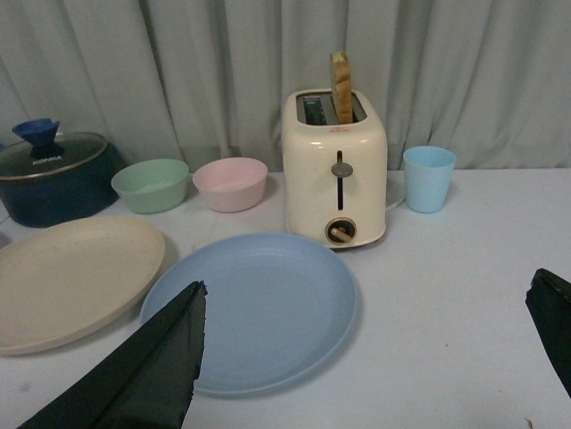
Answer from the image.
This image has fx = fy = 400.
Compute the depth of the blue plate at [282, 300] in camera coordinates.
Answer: 443 millimetres.
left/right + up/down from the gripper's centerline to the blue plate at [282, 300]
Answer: Left by 50 millimetres; down by 254 millimetres.
